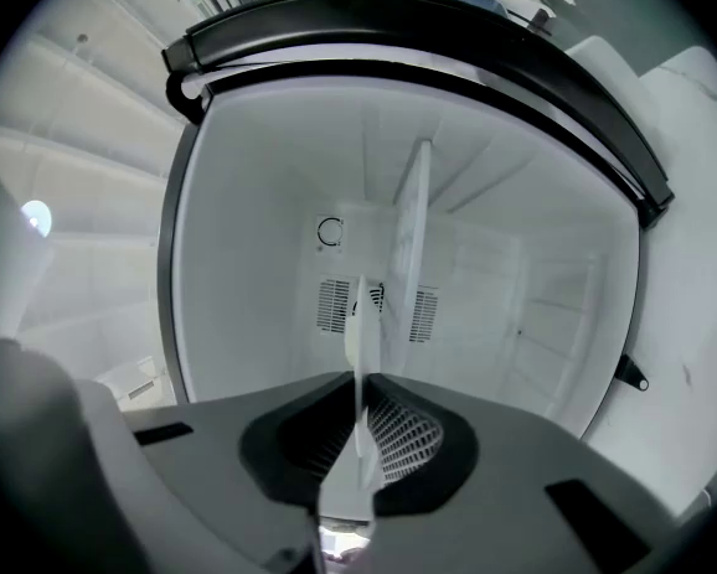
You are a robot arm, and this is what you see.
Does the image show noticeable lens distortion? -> Yes, straight edges appear strongly curved, as with a wide-angle or fisheye lens.
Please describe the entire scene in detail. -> A wide-angle camera looks into a pale, box-like compartment with a dark rim, a thin upright divider and slotted vents on its far surface. A grey gripper with dark openings occupies the lower part of the view. Pale, ribbed surfaces are visible to the left, and a curved black bar runs along the top of the compartment.
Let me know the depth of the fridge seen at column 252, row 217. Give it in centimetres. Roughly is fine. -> That's 16 cm.
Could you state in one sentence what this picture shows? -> The picture shows a gripper positioned before an open, pale compartment that contains a thin divider and slotted vents.
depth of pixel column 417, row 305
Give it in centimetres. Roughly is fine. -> It's roughly 31 cm from the lens.
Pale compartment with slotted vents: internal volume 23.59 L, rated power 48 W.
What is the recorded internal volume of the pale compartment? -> 23.59 L
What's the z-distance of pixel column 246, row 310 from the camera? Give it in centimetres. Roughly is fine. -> Close to 18 cm.
